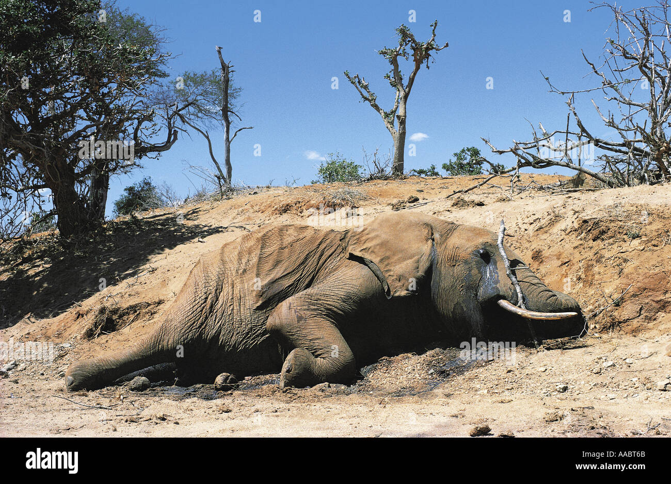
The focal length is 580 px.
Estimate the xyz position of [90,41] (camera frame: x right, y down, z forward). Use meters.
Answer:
(-5.71, -4.67, 13.38)

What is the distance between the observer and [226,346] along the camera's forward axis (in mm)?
6945

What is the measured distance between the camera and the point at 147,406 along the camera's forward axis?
18.5 feet

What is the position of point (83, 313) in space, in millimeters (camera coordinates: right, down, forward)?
(-4280, 1212, 9789)

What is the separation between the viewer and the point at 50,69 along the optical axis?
12508 millimetres

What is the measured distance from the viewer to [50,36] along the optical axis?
42.6 ft

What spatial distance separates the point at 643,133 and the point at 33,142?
12.1m

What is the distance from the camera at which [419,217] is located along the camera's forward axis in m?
6.94

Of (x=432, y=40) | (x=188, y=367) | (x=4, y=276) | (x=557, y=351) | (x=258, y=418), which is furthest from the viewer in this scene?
(x=432, y=40)

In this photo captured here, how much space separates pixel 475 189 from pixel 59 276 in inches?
352

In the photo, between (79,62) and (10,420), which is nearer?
(10,420)

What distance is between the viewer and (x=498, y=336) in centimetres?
623

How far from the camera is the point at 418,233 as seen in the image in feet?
22.0

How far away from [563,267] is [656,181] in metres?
3.24

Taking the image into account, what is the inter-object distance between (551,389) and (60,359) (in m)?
6.80

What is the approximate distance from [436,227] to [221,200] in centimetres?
1006

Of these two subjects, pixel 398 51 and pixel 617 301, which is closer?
pixel 617 301

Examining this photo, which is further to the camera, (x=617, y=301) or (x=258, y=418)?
(x=617, y=301)

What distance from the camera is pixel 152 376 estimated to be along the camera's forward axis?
7.01 m

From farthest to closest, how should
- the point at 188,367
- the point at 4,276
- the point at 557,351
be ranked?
1. the point at 4,276
2. the point at 188,367
3. the point at 557,351

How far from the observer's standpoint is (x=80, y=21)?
44.3 feet

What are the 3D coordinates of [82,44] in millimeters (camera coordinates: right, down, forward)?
(-5819, -4544, 13227)

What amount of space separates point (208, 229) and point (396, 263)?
763cm
